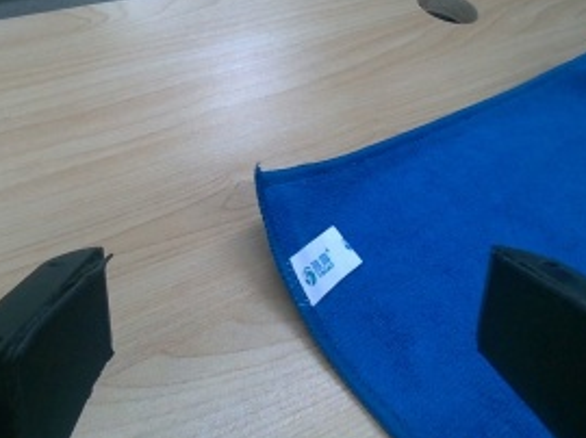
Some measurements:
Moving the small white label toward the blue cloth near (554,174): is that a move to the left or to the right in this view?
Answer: right
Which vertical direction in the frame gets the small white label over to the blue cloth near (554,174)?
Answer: up
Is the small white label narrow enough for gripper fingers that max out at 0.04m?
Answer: yes
